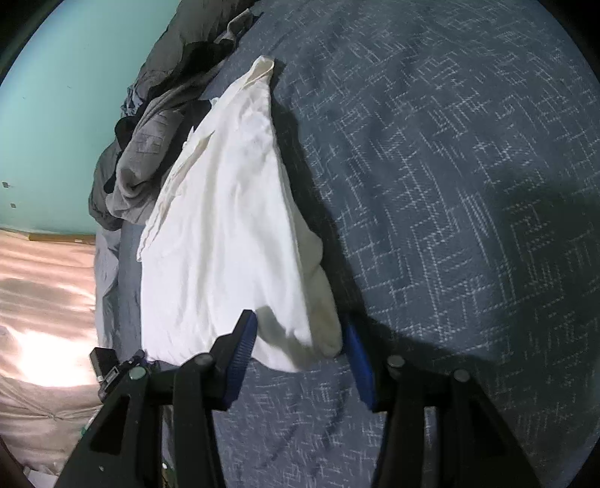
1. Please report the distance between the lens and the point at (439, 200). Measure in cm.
about 9.7 cm
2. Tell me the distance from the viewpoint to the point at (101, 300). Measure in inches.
about 39.6 in
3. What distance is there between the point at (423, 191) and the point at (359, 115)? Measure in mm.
about 71 mm
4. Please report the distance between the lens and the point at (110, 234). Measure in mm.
about 1151 mm
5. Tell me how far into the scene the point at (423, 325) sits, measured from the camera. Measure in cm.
about 9.7 cm
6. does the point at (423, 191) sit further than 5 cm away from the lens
yes
